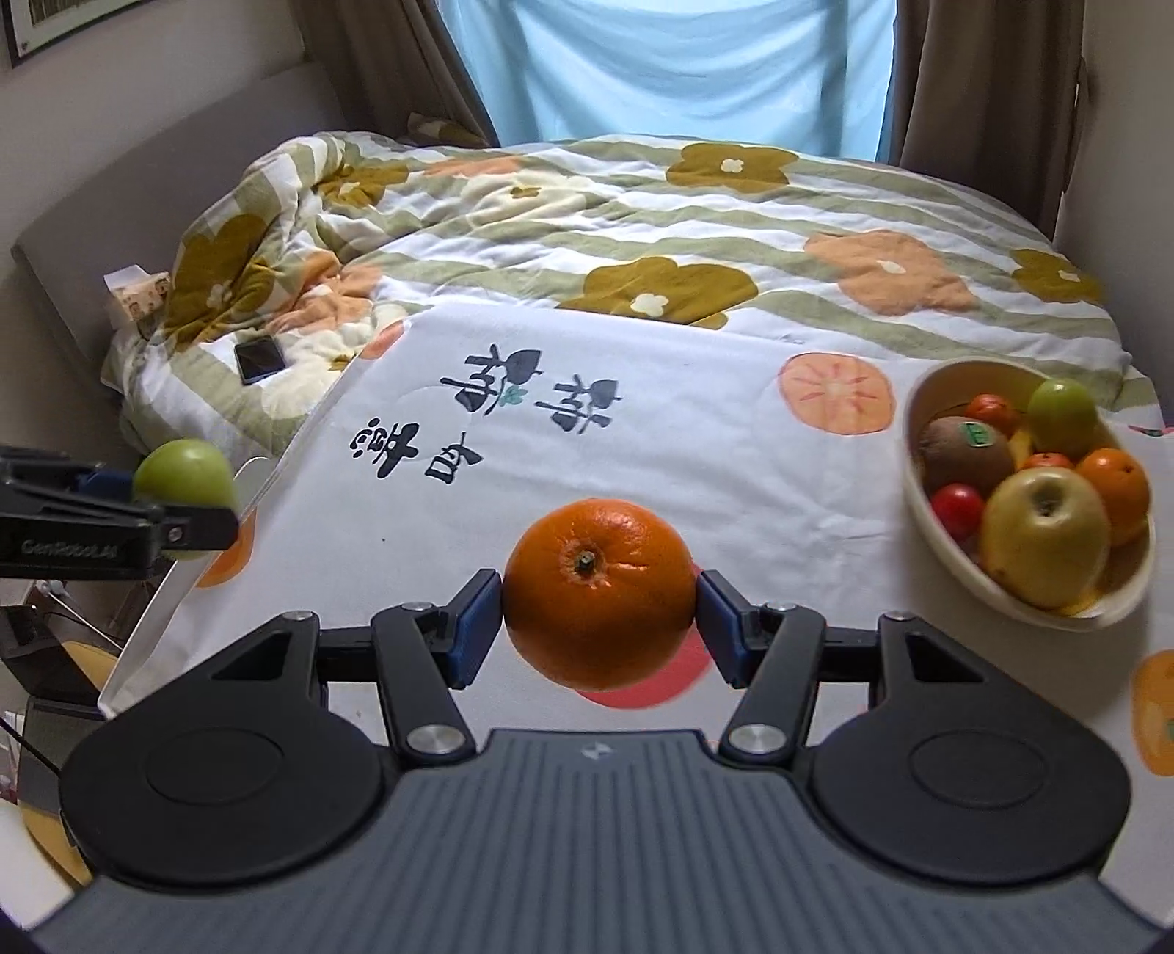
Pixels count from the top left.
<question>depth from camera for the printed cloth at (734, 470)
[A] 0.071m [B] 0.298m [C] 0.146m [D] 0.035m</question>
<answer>[B] 0.298m</answer>
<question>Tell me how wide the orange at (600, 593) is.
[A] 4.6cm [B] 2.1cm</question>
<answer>[A] 4.6cm</answer>
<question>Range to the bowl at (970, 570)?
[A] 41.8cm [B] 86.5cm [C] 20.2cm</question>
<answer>[C] 20.2cm</answer>
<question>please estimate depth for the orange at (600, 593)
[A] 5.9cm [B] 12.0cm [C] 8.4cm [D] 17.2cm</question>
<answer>[B] 12.0cm</answer>
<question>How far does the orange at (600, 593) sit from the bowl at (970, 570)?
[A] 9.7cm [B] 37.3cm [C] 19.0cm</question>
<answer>[C] 19.0cm</answer>
